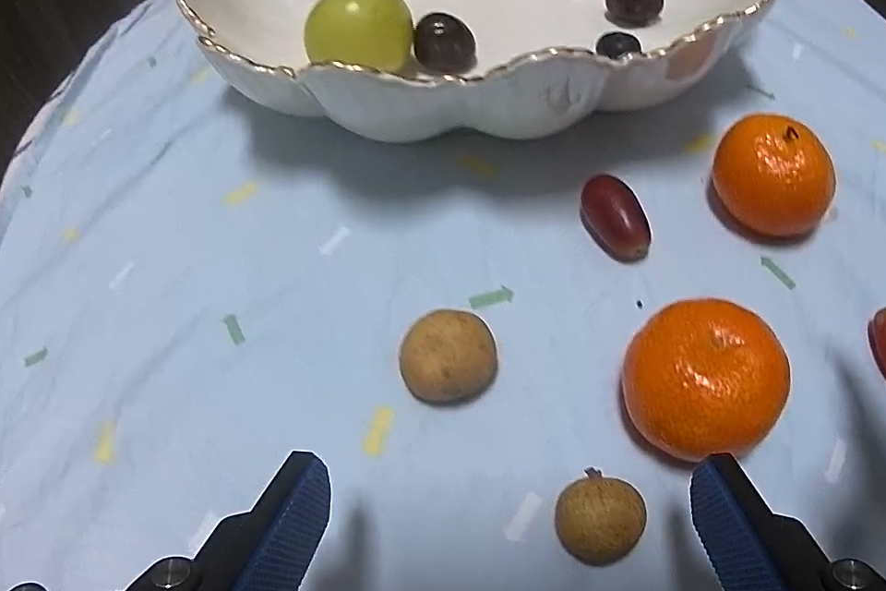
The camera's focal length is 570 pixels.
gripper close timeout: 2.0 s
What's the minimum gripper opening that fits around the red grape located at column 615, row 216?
2.0 centimeters

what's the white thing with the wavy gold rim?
It's a scalloped bowl holding some fruit.

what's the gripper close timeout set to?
The gripper close timeout is 2.0 s.

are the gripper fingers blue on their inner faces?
Yes, blue inner faces.

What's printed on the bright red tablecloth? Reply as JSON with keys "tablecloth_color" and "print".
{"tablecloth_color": "light blue, not red", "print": "small yellow, green and white marks, some shaped like arrows"}

